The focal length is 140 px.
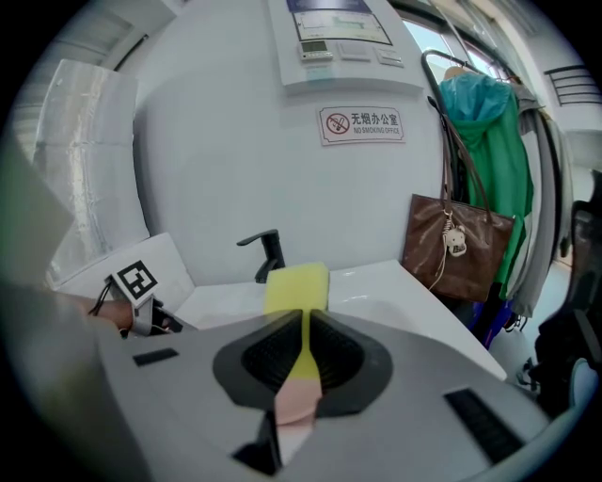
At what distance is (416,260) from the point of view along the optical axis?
369 millimetres

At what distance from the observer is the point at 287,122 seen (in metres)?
0.33

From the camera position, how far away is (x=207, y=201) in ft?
1.28

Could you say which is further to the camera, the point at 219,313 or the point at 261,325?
the point at 219,313

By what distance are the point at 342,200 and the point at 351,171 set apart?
3.36 inches

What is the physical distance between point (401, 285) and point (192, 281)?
2.271ft

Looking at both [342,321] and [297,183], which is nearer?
[342,321]

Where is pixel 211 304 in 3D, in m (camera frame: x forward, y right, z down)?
(0.365, -0.286, 0.197)

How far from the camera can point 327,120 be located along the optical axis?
32.2 centimetres

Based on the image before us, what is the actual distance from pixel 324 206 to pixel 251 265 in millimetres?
293

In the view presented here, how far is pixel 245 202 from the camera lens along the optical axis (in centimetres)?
39.2

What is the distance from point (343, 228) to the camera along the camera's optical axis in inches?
15.98

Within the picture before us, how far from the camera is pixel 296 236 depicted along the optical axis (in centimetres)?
41.7

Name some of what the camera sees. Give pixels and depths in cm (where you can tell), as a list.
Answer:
- brown bag (456, 246)
- green garment (488, 159)
- scrubber (295, 288): 12.3 cm

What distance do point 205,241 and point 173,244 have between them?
137mm

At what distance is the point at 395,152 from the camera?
13.18 inches

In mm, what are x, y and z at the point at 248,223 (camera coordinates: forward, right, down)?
(408, -169, -49)
